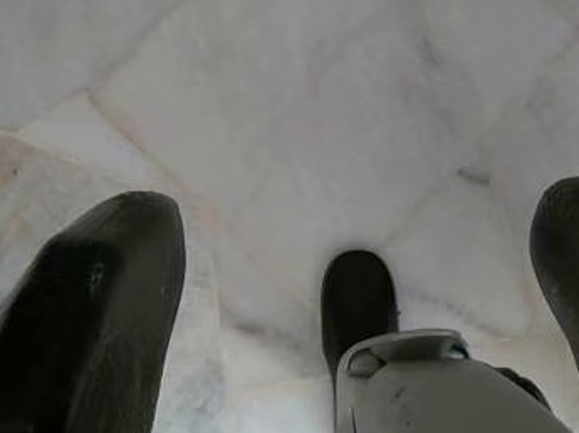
- From where the camera stands, is the spot at column 440, row 343 or the marble floor near column 274, row 31 closer?
- The spot at column 440, row 343.
- What distance separates the spot at column 289, row 405 from the camera?
- About 664 millimeters.
- From the marble floor near column 274, row 31, how far is the spot at column 266, row 79?
- About 50 millimeters.
- Report the depth value at the spot at column 363, row 180.
- About 662 millimeters.
- Compute the depth of the spot at column 573, row 113 in camera coordinates.
- About 650 millimeters.
- How far does the camera sit from the spot at column 266, row 79?
- About 672 millimeters.
- How far does the spot at column 398, row 207 lie from the point of view of this shot?
- About 659 millimeters.
